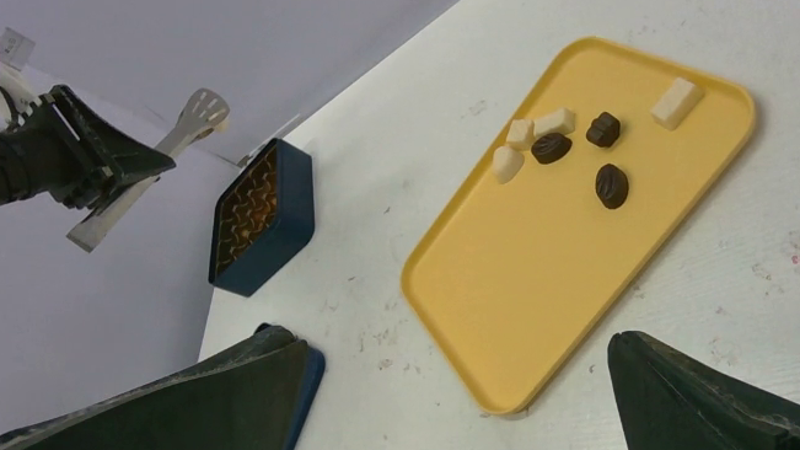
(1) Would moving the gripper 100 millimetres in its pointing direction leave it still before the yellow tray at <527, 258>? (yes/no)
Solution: Yes.
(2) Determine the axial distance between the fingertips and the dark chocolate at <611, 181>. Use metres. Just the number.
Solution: 0.237
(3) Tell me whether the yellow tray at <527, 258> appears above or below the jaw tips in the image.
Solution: Above.
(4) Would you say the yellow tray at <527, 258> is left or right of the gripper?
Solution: right
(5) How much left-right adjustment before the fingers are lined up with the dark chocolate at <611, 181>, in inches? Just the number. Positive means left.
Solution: -4.6
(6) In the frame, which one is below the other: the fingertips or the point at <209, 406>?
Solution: The point at <209, 406>.
